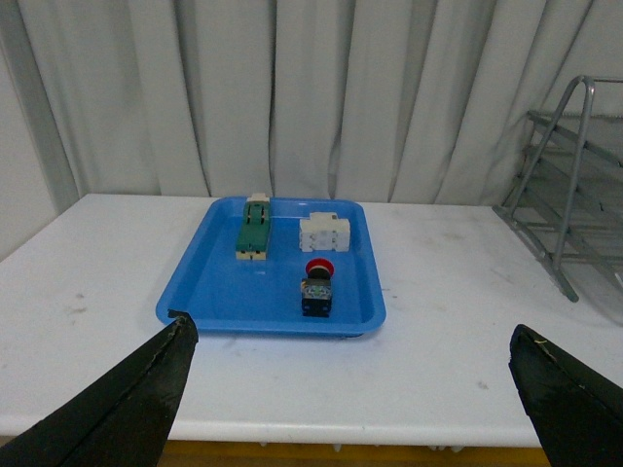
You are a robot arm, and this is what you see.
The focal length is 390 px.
Which one is farther, camera-wise: the surface at (116,394) or the surface at (302,352)?
Answer:
the surface at (302,352)
Which one is farther, camera-wise: the surface at (442,25) or the surface at (210,399)?
Answer:
the surface at (442,25)
Which one is farther, camera-wise: the surface at (171,72) or the surface at (542,322)?
Answer:
the surface at (171,72)
Has the surface at (209,275) got more than 34 centimeters of space between it and the camera? (Y/N)
Answer:
Y
How far apart, point to point, are the surface at (209,275) and the surface at (302,352)?
Answer:
about 18.8 centimeters
How far apart are the surface at (210,399) and the surface at (442,25) in real space, point to point?
Answer:
about 58.8 centimeters
how far apart the surface at (116,394) and the surface at (171,72)
Answer:
about 64.7 centimeters
